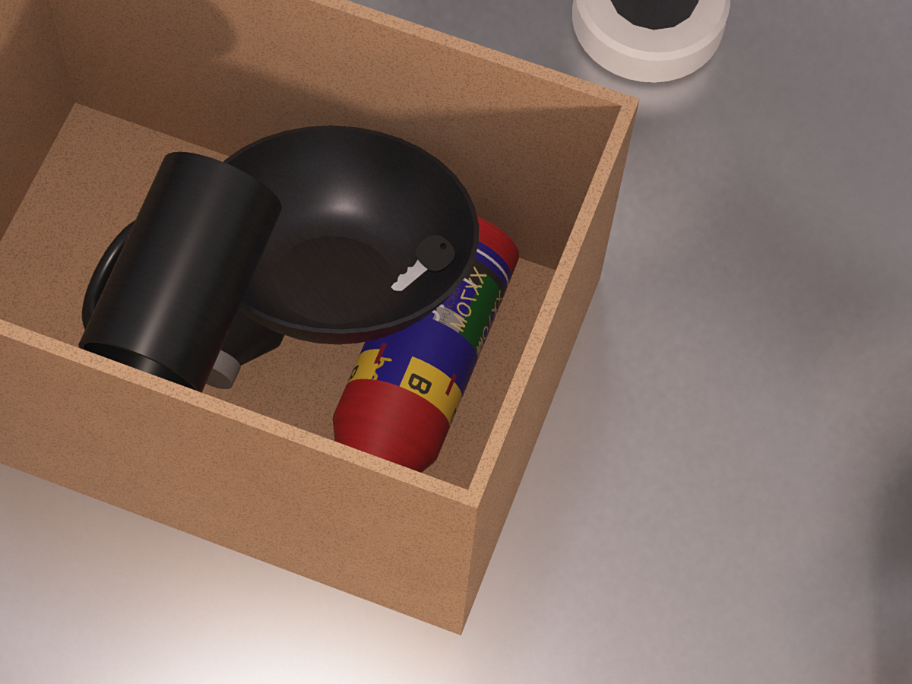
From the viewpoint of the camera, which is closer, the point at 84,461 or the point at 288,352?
the point at 84,461

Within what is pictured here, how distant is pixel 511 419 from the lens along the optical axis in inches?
41.28

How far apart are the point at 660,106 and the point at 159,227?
0.44m

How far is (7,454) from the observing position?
1241 millimetres

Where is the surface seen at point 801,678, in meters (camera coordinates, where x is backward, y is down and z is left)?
(-1.223, 0.202, -0.207)

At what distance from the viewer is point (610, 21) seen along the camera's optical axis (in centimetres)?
137.5

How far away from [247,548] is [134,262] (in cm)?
23.0

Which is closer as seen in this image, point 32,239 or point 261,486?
point 261,486

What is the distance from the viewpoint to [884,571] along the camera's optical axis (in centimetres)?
125.3

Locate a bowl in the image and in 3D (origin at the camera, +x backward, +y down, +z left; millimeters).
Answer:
(353, 232), at (-1239, -66, 63)

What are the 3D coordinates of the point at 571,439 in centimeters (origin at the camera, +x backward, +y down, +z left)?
(-128.3, 6.2, -7.3)

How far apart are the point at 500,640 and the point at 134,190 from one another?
1.267 feet

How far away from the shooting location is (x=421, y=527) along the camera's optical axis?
1.08 meters

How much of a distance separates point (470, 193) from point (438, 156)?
39 mm

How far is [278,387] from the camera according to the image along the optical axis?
1288 mm

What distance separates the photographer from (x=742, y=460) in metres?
1.28

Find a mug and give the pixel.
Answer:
[179,270]

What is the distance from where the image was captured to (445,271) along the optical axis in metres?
1.20
